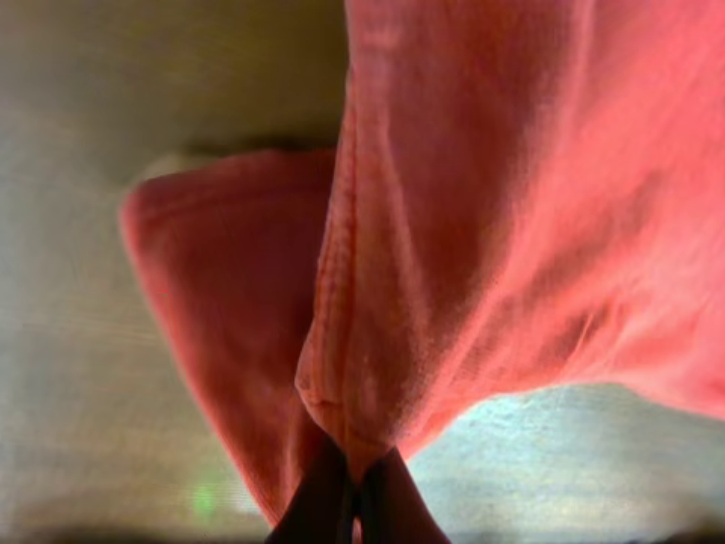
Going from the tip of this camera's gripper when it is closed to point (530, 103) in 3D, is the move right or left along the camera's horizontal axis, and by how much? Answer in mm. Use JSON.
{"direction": "right", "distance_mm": 61}

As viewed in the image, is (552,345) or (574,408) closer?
(552,345)

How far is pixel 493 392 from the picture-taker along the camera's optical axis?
0.245 m

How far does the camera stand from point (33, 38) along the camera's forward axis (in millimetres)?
139

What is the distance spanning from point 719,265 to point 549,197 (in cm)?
12.8

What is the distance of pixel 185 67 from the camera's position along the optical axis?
0.499 ft

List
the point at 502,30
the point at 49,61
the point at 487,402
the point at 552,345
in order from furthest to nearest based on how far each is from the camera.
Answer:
1. the point at 487,402
2. the point at 552,345
3. the point at 502,30
4. the point at 49,61

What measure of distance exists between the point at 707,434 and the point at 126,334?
1.251 feet

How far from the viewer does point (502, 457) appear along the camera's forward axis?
29.3cm

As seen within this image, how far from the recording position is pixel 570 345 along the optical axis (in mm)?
245

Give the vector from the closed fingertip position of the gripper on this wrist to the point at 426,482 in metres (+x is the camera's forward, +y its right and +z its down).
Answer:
(0.192, 0.039, 0.090)

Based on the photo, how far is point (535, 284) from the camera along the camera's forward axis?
21.8 cm

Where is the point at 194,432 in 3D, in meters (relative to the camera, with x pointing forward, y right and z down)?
(0.224, -0.077, 0.074)

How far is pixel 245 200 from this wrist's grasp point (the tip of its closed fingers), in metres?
0.104

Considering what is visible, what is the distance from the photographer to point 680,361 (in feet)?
0.936

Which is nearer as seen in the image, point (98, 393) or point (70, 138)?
point (70, 138)

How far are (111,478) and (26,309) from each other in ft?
0.314

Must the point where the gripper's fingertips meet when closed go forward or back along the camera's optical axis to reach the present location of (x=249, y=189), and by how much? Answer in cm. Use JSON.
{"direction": "forward", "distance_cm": 7.5}

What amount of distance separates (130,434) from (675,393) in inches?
12.24

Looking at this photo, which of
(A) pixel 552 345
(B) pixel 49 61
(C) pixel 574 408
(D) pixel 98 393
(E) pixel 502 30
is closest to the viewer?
(B) pixel 49 61

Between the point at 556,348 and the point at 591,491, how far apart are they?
16.5 cm

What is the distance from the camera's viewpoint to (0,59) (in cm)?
13.9

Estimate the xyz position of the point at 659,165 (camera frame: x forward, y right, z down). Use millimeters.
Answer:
(213, 130, -47)

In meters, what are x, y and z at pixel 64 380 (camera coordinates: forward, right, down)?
(0.194, -0.119, 0.043)

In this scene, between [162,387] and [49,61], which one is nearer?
[49,61]

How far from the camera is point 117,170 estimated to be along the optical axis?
16.2cm

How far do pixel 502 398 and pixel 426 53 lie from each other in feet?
0.598
